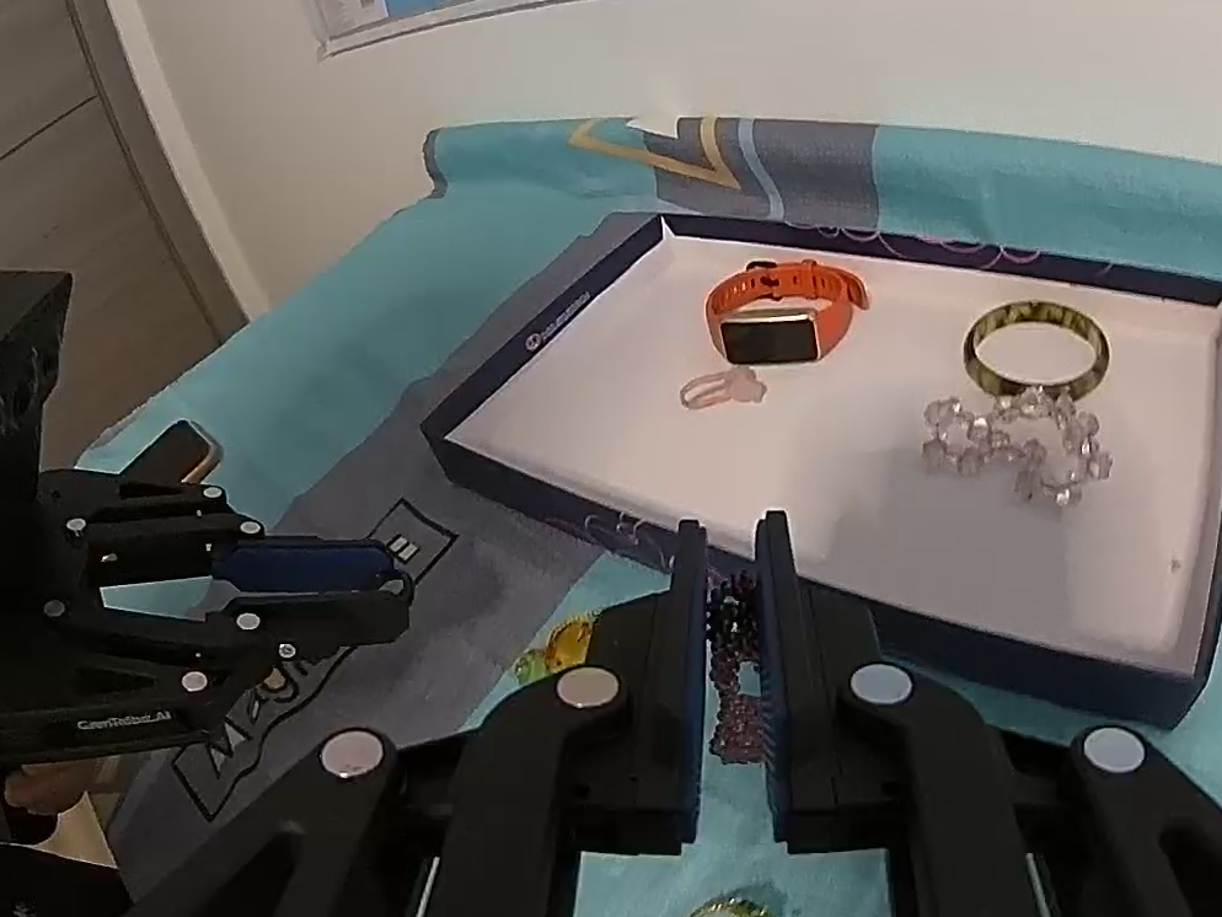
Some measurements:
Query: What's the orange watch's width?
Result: 2.5 in.
